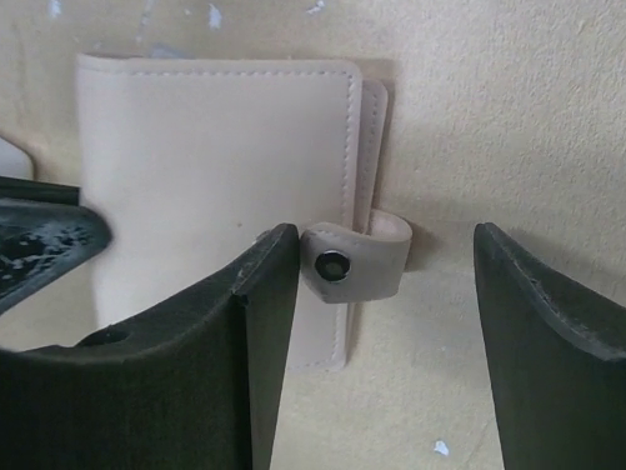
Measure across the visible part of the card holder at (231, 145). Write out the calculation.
True size ~ 8.4 cm
Edges: (96, 210), (397, 216)
Size in the image = sqrt((397 - 96)**2 + (216 - 210)**2) = 301 px
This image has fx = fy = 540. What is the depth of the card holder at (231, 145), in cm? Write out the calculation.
Depth = focal length * true size / size in the image = 540 * 8.4 / 301 = 15.1 cm
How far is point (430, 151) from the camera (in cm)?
16.0
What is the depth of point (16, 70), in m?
0.212
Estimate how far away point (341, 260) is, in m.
0.149
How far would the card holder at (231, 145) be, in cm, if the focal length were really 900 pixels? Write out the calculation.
Depth = focal length * true size / size in the image = 900 * 8.4 / 301 = 25.1 cm
